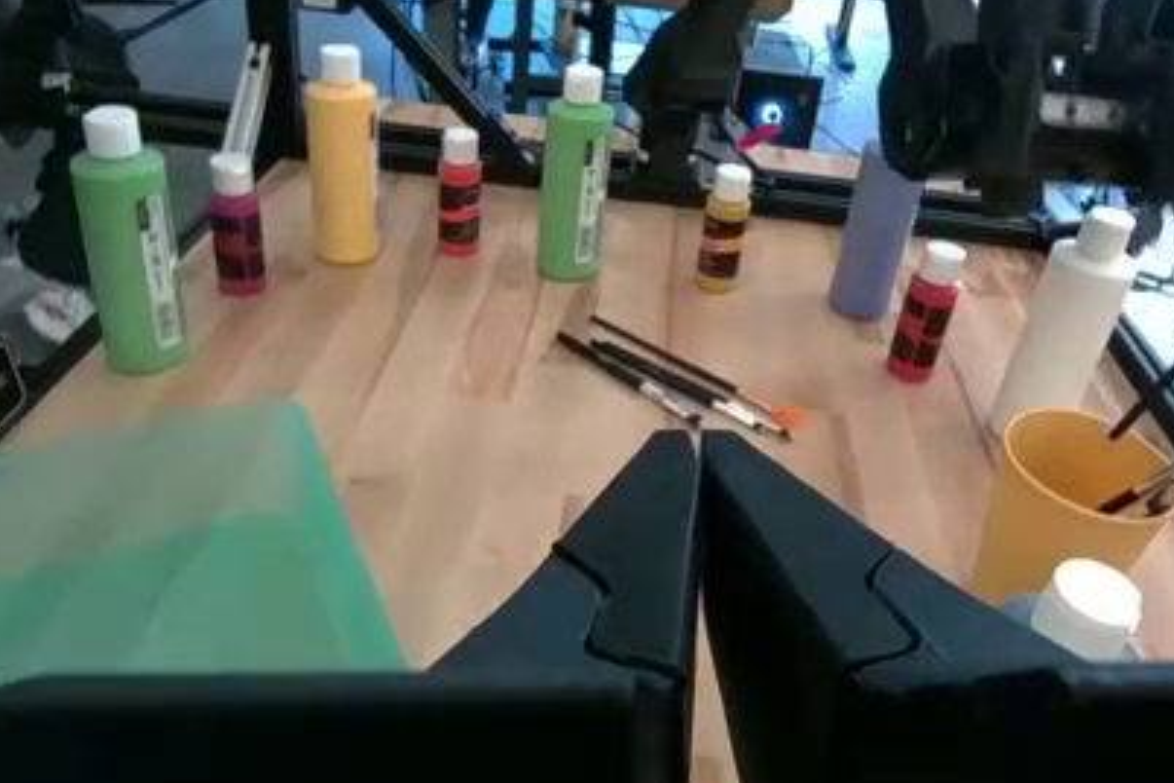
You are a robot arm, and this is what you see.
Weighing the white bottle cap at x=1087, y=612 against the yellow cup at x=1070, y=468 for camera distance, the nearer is the white bottle cap.
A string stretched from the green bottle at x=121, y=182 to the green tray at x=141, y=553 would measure 209 mm.
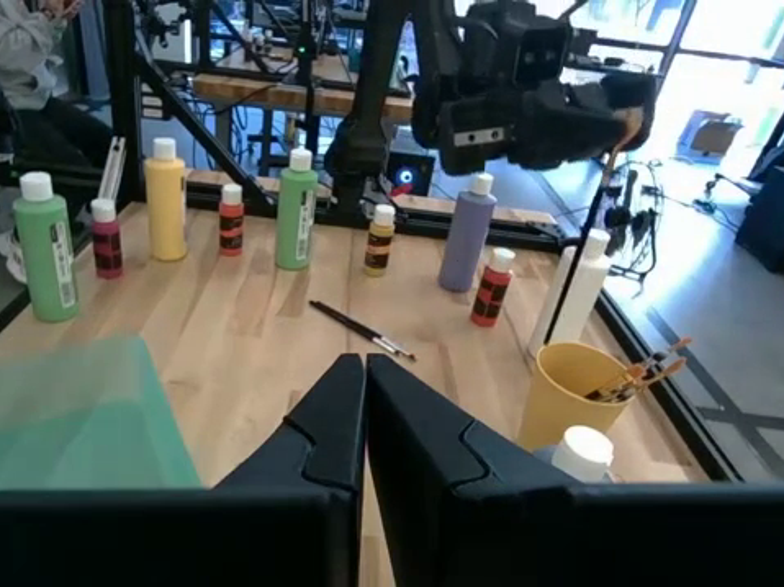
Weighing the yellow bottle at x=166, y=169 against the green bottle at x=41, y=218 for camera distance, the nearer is the green bottle.
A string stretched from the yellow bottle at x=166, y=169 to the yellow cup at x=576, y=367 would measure 514 mm.
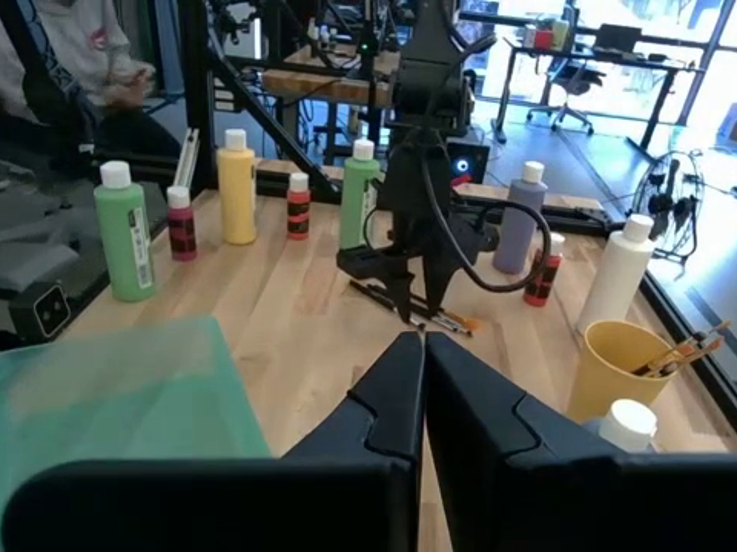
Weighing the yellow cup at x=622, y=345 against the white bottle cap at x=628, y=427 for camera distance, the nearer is the white bottle cap.
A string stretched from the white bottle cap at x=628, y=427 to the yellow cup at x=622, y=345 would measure 213 mm.
